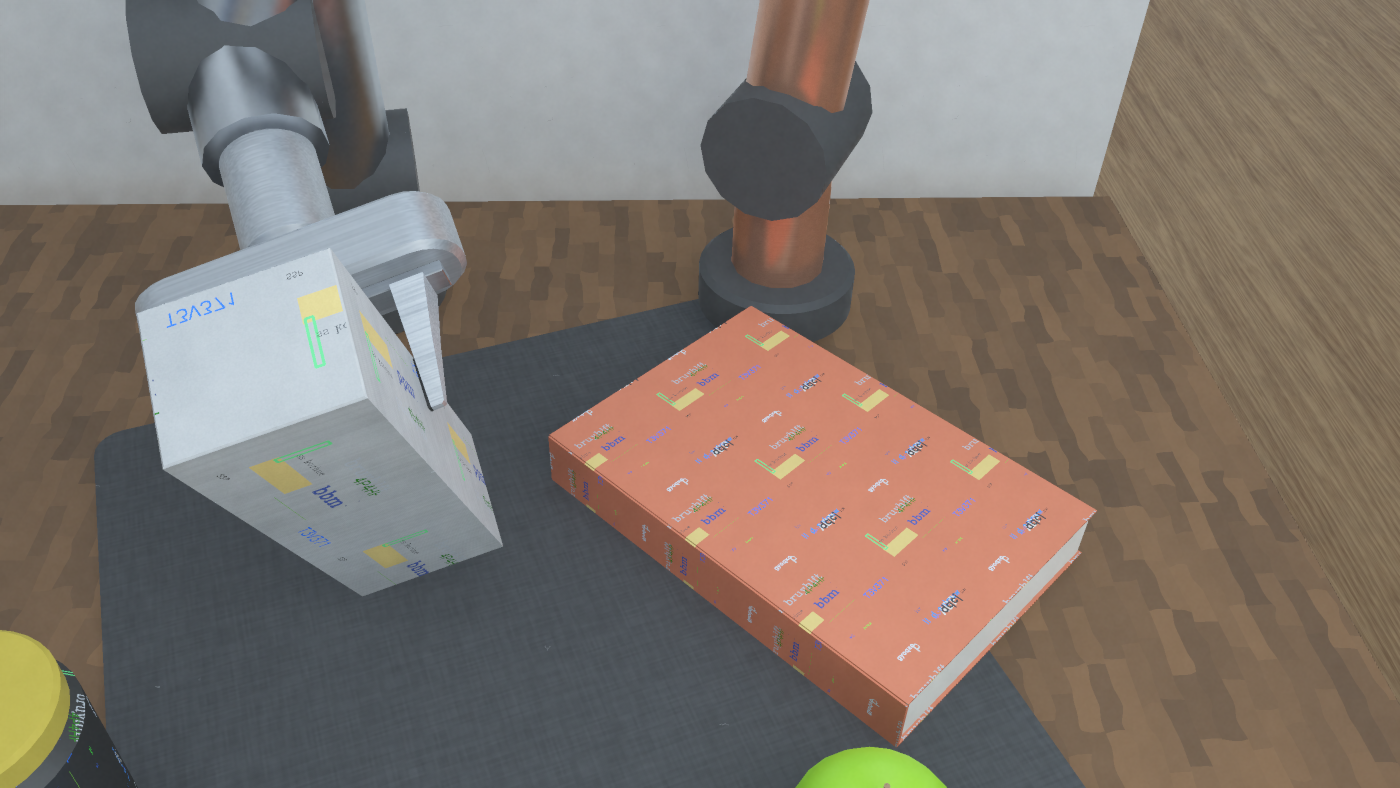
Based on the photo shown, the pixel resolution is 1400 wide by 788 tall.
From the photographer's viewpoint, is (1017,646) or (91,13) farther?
(91,13)

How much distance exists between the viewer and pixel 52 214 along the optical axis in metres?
0.88

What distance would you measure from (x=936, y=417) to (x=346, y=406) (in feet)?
1.22

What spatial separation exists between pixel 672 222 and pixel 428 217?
14.62 inches

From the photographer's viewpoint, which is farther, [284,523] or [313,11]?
[313,11]

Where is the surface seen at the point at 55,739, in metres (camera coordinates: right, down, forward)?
(-0.243, 0.130, 0.447)

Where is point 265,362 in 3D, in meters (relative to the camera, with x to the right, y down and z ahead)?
(-0.154, -0.011, 0.421)

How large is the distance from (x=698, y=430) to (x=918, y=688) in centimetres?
19.6

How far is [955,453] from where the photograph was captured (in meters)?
0.66

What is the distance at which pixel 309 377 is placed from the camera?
1.368 ft

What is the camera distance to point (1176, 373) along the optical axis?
773 mm

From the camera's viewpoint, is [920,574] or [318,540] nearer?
[318,540]

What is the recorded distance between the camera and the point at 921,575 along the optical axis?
0.59m

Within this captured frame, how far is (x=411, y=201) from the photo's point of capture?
535 millimetres

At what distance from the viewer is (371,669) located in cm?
58.5

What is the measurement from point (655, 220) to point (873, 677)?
44.5cm

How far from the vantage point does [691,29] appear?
876 mm
